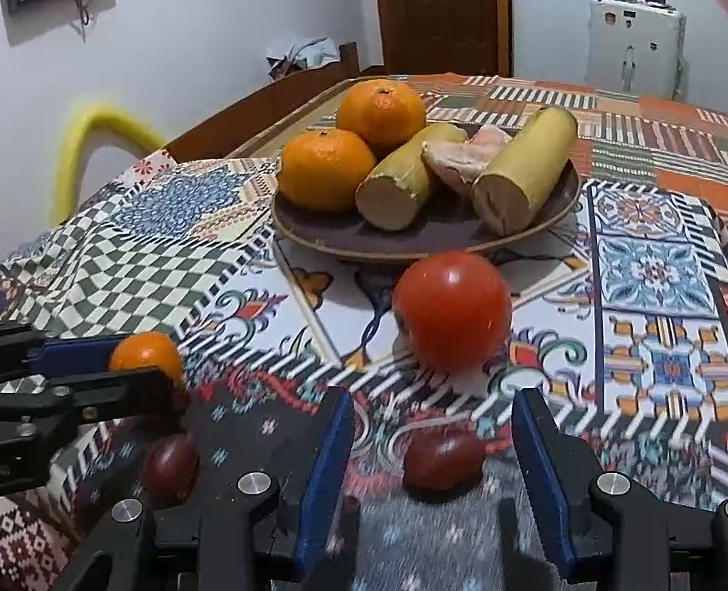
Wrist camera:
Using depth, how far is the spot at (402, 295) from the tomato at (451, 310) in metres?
Somewhere around 0.022m.
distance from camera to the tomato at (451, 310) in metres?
That's 0.156m.
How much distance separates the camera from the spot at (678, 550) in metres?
I'd estimate 0.054m.
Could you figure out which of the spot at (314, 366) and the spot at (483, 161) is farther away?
Farther: the spot at (483, 161)
